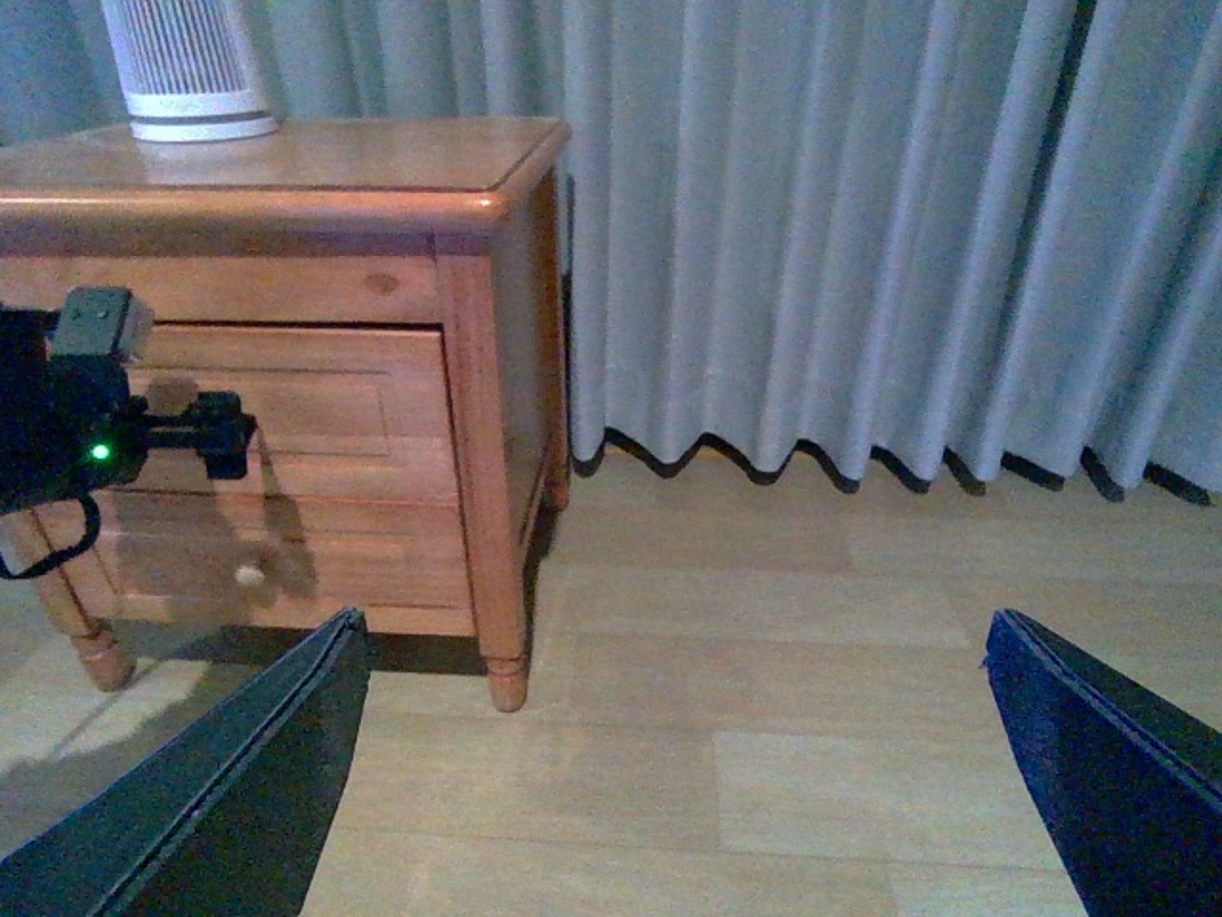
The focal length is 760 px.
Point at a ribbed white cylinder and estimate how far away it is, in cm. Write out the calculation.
Pixel: (184, 65)
Edges: (121, 83), (255, 51)
Apparent size = √((255 − 121)² + (83 − 51)²) = 138 px
Physical size ≈ 11.4 cm
Distance = focal length × physical size / apparent size = 760 × 11.4 / 138 = 62.8 cm
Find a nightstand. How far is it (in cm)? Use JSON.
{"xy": [480, 209], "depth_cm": 46.5}
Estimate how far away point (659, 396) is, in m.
1.082
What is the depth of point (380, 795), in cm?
68.3
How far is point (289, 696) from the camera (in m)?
0.081
